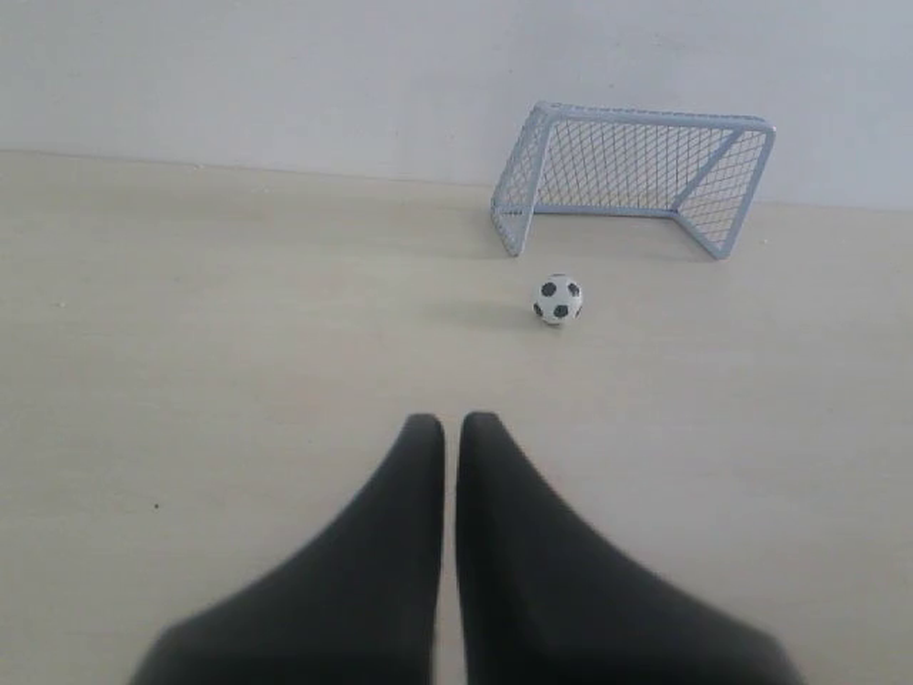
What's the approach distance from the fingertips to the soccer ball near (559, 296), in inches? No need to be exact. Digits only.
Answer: 14
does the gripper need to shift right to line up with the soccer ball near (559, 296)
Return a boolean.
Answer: true
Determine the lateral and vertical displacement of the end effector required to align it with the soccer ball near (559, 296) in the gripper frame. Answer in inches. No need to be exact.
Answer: 3 right and 4 down
